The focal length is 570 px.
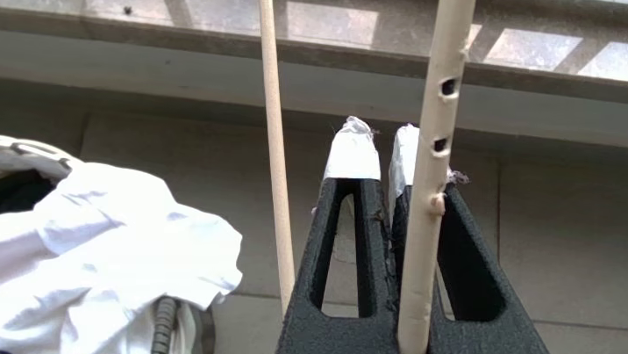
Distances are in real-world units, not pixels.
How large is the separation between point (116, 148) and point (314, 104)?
0.956 ft

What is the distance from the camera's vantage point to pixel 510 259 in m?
0.77

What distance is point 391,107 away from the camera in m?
0.69

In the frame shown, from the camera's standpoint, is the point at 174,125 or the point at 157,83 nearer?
the point at 157,83

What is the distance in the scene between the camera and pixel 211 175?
79.2 cm

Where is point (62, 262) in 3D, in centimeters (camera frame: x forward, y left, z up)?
(41.1, 17.7, -6.0)

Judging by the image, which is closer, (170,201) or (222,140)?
(170,201)

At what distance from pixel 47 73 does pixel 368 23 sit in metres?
0.41

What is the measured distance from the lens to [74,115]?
31.61 inches

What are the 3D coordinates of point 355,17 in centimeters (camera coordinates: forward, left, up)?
(55.5, -4.1, 15.6)

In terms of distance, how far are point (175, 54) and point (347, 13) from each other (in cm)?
18.9

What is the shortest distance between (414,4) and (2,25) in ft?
1.33

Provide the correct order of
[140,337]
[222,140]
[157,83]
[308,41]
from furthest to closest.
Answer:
[222,140]
[157,83]
[308,41]
[140,337]

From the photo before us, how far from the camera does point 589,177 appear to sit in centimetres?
79.1

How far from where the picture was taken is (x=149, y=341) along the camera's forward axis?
39.8 centimetres

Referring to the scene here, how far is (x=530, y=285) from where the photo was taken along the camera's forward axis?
759 millimetres

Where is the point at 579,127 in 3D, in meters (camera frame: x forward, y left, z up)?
(0.687, -0.325, 0.061)

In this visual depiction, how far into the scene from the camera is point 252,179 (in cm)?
79.1

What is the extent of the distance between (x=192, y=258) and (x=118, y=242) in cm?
5.2

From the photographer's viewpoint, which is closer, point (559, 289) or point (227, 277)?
point (227, 277)

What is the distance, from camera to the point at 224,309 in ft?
2.46

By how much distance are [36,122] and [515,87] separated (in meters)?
0.63

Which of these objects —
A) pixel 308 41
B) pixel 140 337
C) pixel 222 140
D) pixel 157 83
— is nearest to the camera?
pixel 140 337
